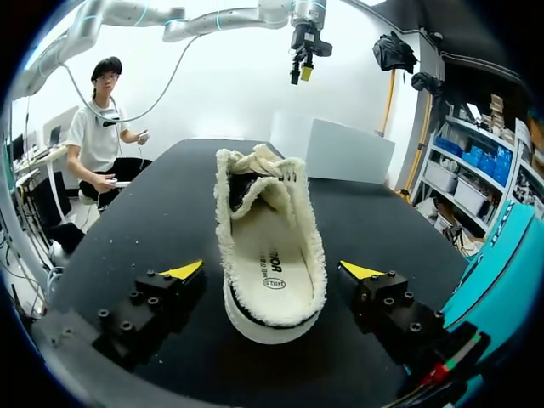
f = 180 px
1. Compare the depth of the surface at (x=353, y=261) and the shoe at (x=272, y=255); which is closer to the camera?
The shoe at (x=272, y=255)
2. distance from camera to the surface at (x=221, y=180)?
Approx. 5.1 in
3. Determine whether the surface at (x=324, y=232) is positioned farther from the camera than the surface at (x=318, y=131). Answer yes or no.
No
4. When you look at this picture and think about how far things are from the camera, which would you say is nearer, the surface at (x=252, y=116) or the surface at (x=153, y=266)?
The surface at (x=153, y=266)
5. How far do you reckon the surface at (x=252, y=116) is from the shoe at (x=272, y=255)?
Approx. 58.6 in
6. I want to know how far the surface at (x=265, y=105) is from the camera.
Approx. 54.0 in
